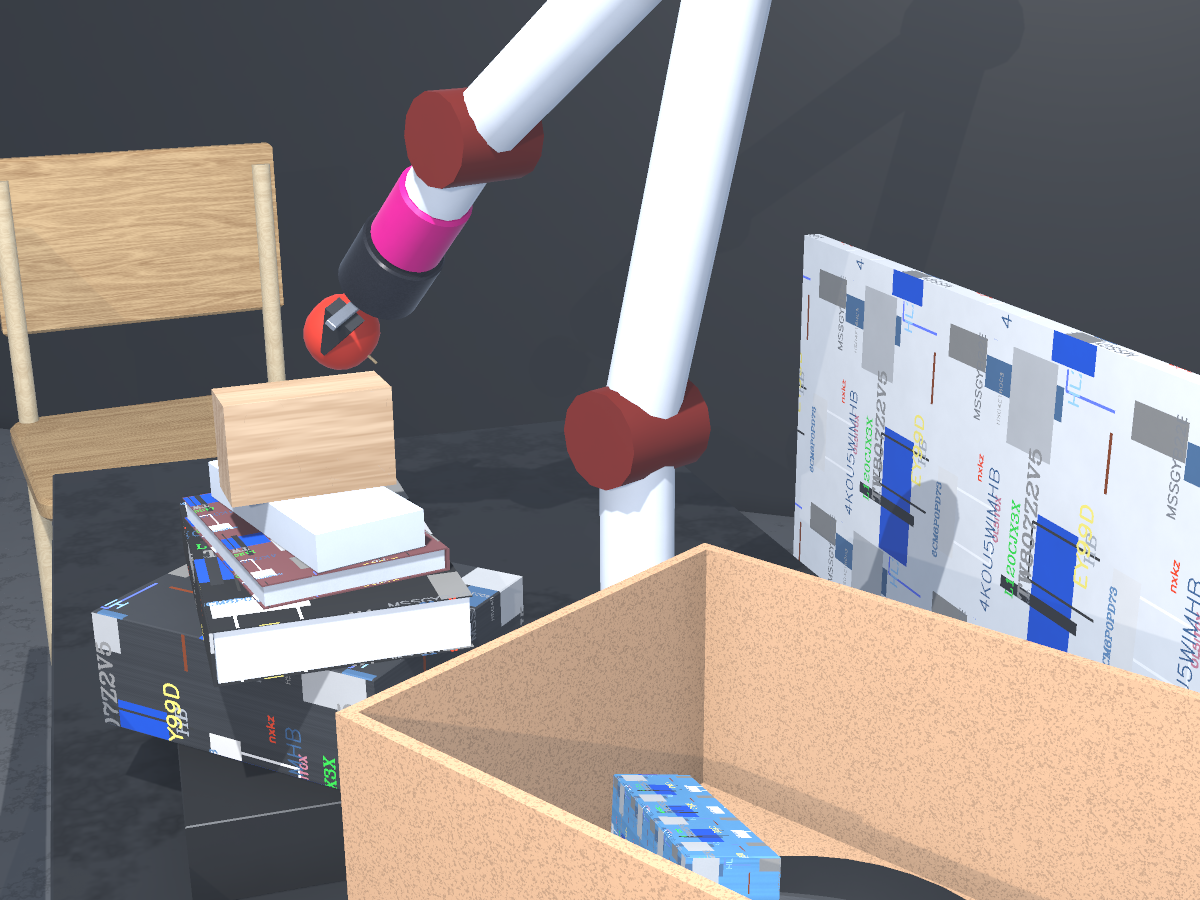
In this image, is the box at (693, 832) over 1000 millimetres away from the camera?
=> Nope.
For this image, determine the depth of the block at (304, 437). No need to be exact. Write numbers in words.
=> Nine hundred thirty-six millimetres.
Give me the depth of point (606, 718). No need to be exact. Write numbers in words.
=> Nine hundred twenty millimetres.
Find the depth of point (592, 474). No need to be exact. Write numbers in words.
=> One thousand one hundred two millimetres.
